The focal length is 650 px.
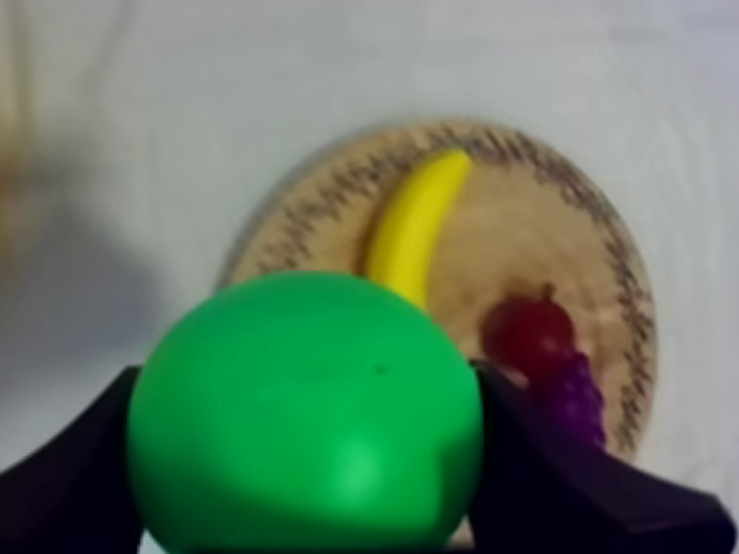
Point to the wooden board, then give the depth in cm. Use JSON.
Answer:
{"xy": [537, 234], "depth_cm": 44.5}

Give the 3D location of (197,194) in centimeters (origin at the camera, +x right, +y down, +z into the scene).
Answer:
(-10.5, -5.1, 38.6)

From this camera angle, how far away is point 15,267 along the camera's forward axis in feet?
1.159

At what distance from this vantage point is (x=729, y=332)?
503mm

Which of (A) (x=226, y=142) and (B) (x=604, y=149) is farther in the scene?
(B) (x=604, y=149)

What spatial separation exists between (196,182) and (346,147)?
3.81 inches

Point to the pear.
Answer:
[306,418]

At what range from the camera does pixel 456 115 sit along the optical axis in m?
0.434

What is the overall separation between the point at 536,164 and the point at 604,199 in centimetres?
6.7

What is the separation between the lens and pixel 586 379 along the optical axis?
0.416 meters

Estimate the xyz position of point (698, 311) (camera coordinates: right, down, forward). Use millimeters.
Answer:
(278, 29, 493)

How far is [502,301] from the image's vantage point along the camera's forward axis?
1.440 feet

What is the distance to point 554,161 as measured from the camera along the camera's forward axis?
44.6 cm

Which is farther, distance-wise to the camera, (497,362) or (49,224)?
(497,362)

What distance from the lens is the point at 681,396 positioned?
1.591 feet

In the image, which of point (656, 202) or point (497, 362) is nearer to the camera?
point (497, 362)

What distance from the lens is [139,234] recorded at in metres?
0.376

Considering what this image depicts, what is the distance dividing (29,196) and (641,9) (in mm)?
503

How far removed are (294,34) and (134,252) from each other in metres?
0.177
